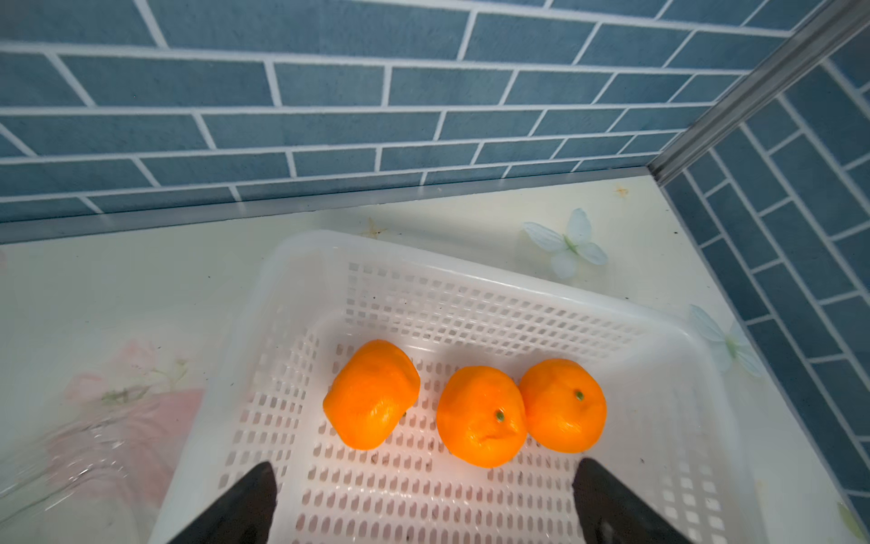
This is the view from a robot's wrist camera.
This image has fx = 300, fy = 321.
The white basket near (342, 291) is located 17.3 cm from the end effector's fingertips.
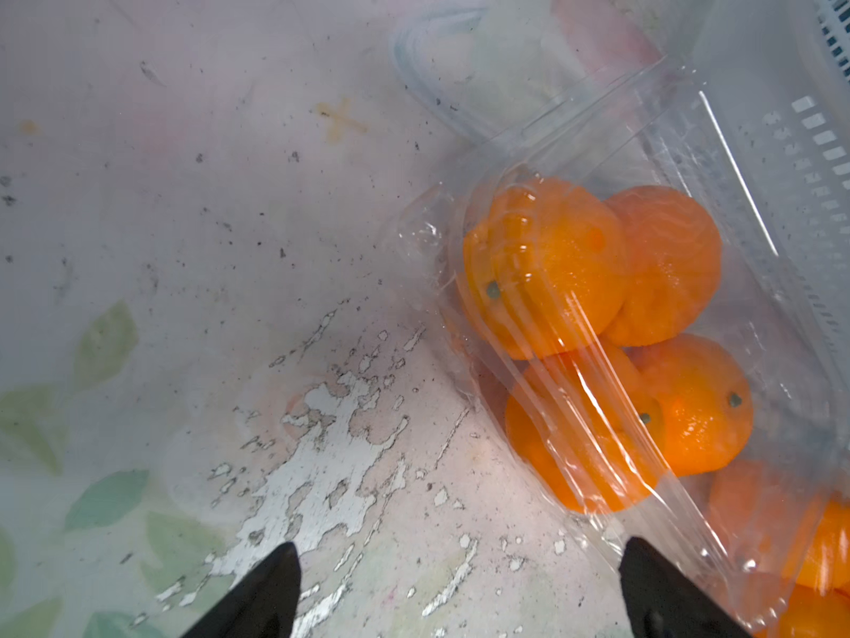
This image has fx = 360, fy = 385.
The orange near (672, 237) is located 16.9 cm from the end effector's fingertips.
